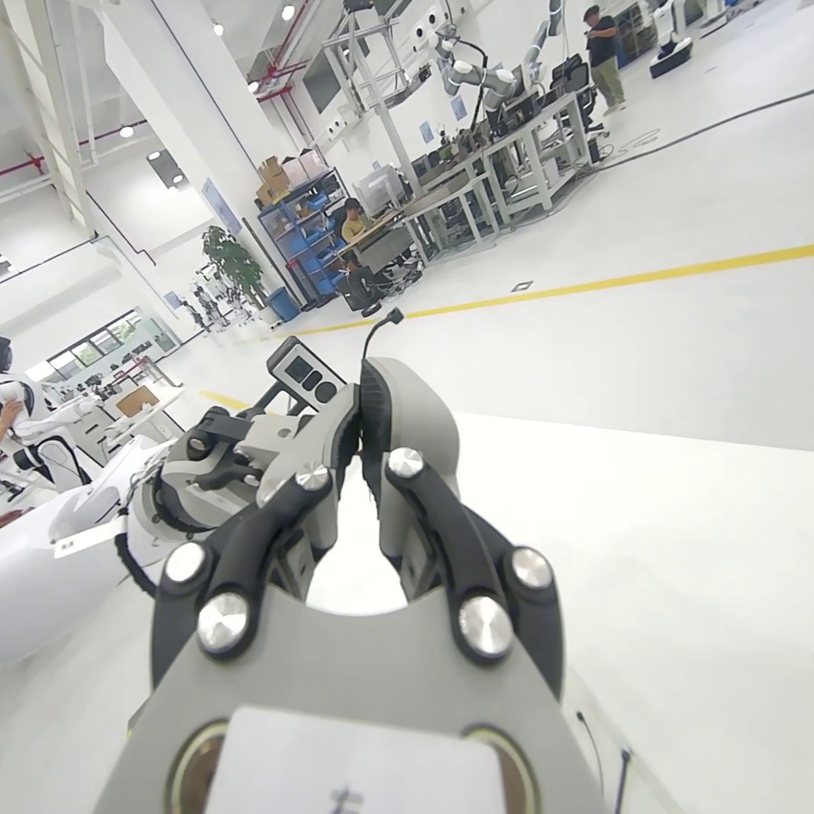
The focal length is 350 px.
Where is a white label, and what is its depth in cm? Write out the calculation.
Location: (282, 761)
Edges: (220, 760), (497, 760)
Apparent size = 497 - 220 = 277 px
True size ≈ 3.6 cm
Distance = focal length * true size / apparent size = 350 * 3.6 / 277 = 4.5 cm
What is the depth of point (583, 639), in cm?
28.9
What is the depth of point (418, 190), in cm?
386.9
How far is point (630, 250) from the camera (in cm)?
206.4
